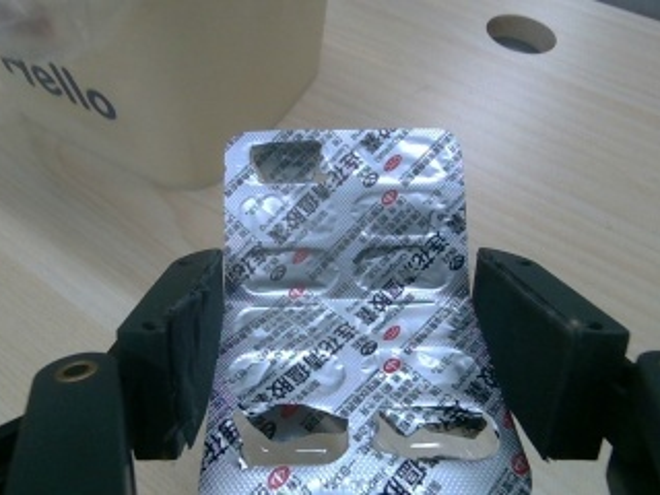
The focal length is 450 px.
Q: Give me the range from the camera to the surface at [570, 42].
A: 12.8 inches.
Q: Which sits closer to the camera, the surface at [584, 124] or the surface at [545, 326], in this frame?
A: The surface at [545, 326].
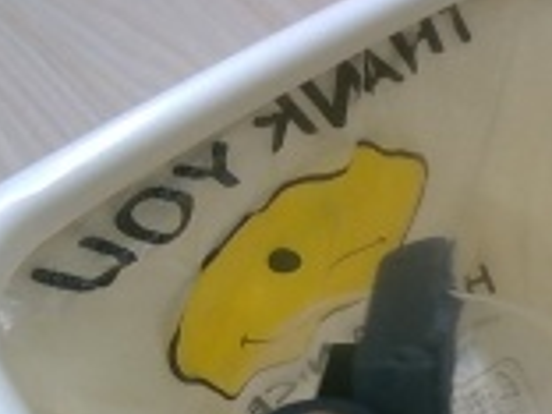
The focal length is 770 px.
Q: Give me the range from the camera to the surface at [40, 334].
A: 6.0 inches.
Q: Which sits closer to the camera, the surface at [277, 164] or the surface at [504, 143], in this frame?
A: The surface at [277, 164].
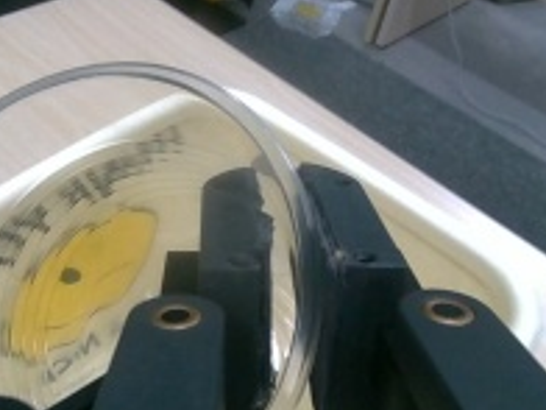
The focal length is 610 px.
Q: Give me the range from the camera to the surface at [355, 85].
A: 63.7 inches.
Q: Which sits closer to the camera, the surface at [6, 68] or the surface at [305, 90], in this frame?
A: The surface at [6, 68].
